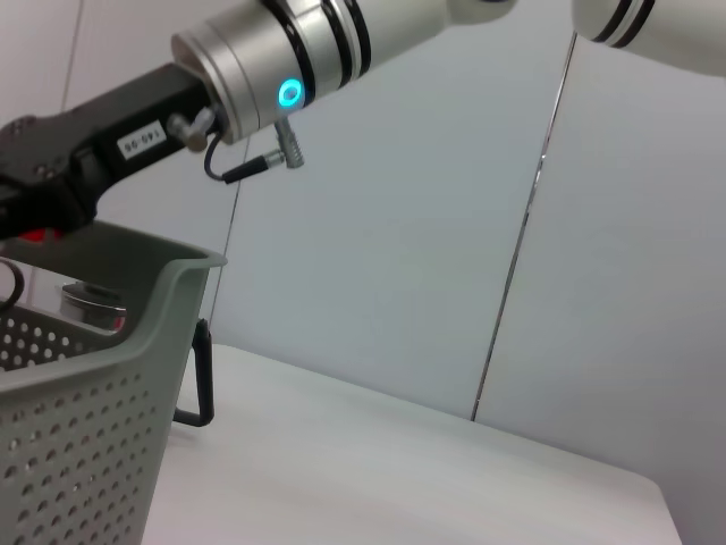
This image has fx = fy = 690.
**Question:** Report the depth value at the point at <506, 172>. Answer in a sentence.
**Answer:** Looking through the camera, the point at <506, 172> is about 82.0 centimeters away.

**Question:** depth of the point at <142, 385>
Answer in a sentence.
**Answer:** The camera is separated from the point at <142, 385> by 31.2 centimeters.

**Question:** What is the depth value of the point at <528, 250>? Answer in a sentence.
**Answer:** Along the camera's viewing axis, the point at <528, 250> is 81.6 centimeters out.

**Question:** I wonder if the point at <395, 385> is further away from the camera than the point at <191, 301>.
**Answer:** Yes.

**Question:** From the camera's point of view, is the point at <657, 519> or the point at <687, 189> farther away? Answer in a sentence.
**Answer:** Looking at the point at <687, 189> and the point at <657, 519>, the one further back is the point at <687, 189>.

